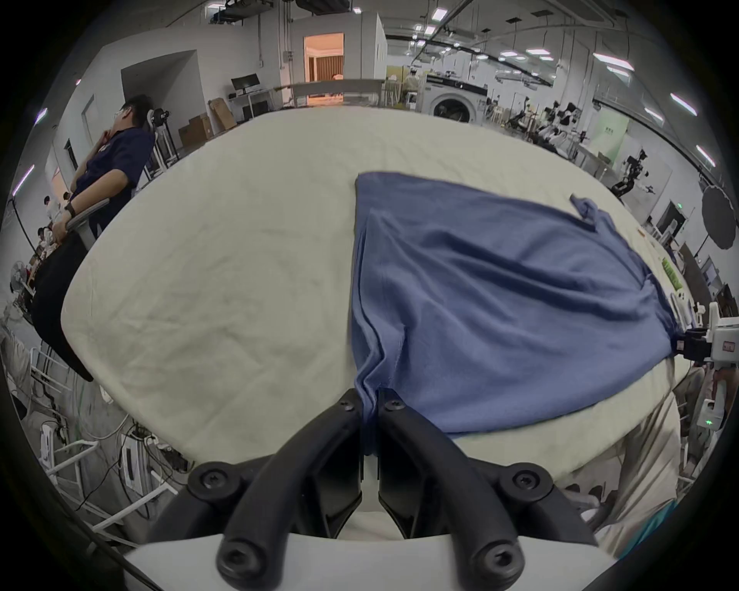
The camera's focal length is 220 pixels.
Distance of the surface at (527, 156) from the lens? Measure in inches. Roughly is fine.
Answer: 19 inches.
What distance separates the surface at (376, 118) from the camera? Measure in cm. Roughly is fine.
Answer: 55 centimeters.
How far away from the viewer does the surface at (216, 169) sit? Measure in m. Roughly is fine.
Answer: 0.30 meters.
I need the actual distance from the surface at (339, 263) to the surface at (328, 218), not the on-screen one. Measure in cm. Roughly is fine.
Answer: 6 centimeters.
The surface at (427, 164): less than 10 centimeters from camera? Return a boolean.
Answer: False
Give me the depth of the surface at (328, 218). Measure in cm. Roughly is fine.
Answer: 21 centimeters.
